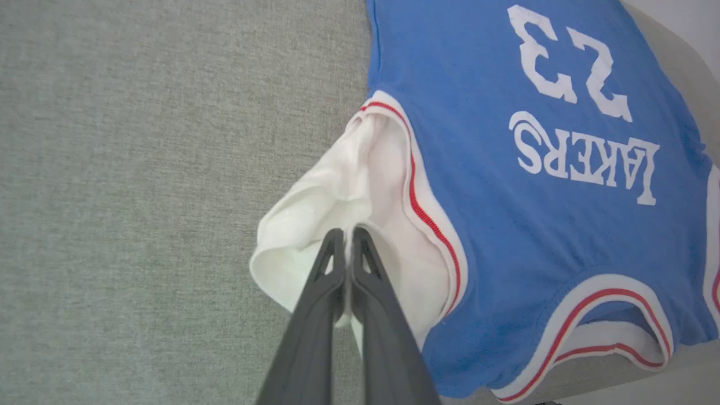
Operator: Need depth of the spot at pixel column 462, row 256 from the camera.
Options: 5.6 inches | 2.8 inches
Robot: 5.6 inches
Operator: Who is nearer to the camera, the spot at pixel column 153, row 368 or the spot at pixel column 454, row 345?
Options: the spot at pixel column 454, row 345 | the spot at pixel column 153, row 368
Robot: the spot at pixel column 153, row 368
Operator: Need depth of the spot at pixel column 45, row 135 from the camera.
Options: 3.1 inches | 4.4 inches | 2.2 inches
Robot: 4.4 inches
